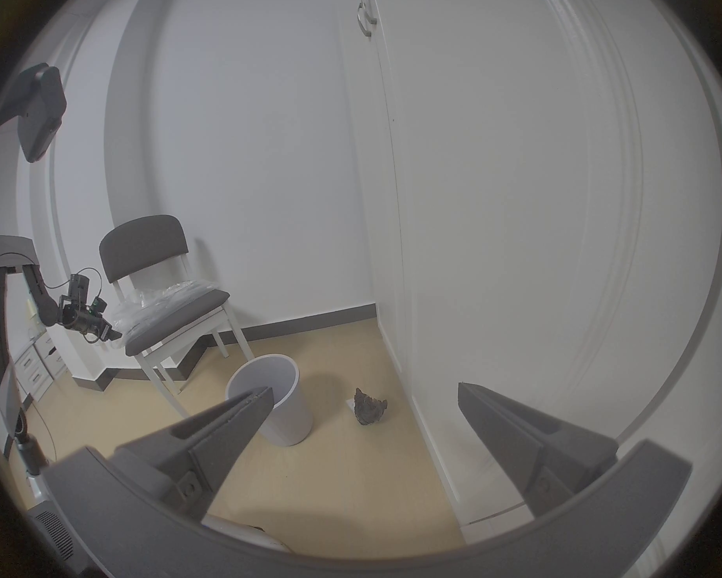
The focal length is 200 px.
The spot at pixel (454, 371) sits 0.271 meters from the camera.
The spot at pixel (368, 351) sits 0.922 meters from the camera.
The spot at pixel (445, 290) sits 0.264 meters from the camera.
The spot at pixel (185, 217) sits 0.777 meters from the camera.
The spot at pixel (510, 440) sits 0.050 meters from the camera.
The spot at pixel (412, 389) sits 0.521 meters from the camera.
